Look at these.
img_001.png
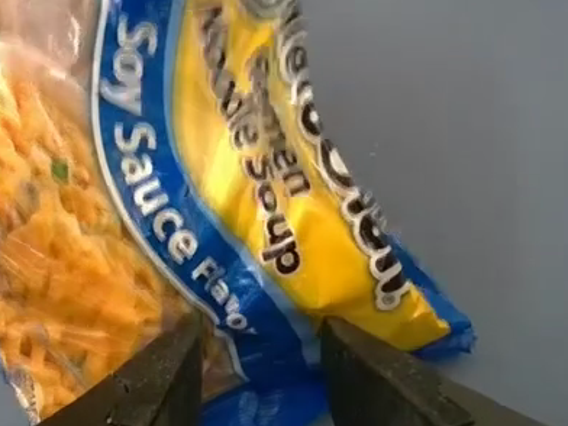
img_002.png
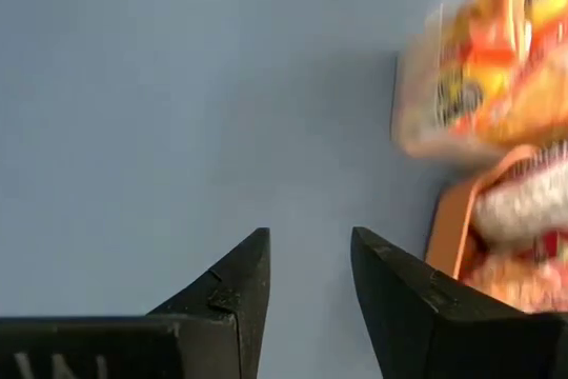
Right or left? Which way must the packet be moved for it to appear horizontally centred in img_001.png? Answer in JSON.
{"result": "right"}
